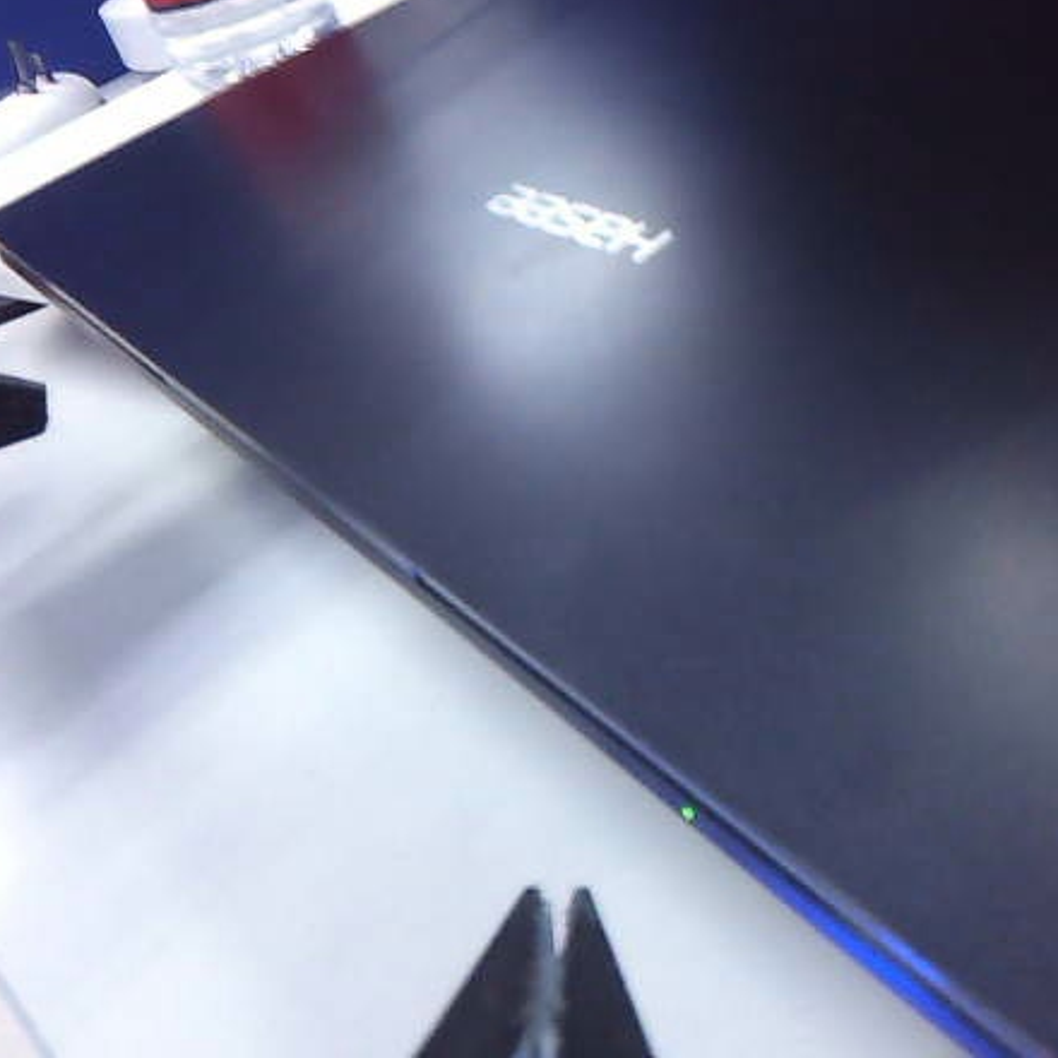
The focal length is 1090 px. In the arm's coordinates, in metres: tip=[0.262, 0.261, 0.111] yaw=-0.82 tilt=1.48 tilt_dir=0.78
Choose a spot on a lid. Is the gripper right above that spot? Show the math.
Lid: at (886, 383)
Spot straight below the gripper: (606, 1002)
Offset right in the picture ~ 0.040 m
Offset up in the picture ~ 0.087 m
Picture right, in the arm's axes = (cos(yaw), sin(yaw)) = (cos(-0.82), sin(-0.82)) = (0.682, -0.731)
Picture up, in the arm's axes = (-sin(yaw), cos(yaw)) = (0.731, 0.682)
Move = offset right * picture right + offset up * picture up = 0.040 * (0.682, -0.731) + 0.087 * (0.731, 0.682) = (0.091, 0.030) m
Goal = tip + move = (0.262, 0.261) + (0.091, 0.030) = (0.353, 0.291) m
Length of the move = sqrt(0.091**2 + 0.030**2) = 0.096 m
Lined up (within 0.02 m)? 0.096 >= 0.02, so no
